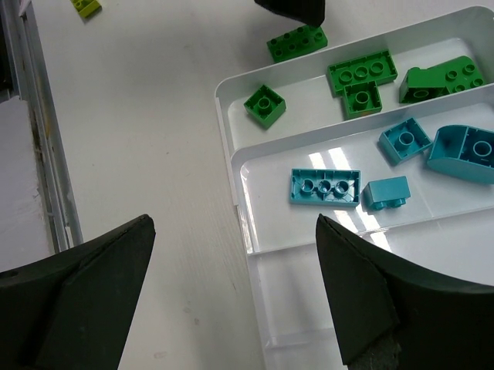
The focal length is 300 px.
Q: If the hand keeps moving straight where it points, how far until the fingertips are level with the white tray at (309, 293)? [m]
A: Approximately 0.024 m
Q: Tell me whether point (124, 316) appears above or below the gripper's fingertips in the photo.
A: Below
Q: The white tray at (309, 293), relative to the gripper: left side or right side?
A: Right
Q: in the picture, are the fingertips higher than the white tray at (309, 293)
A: Yes
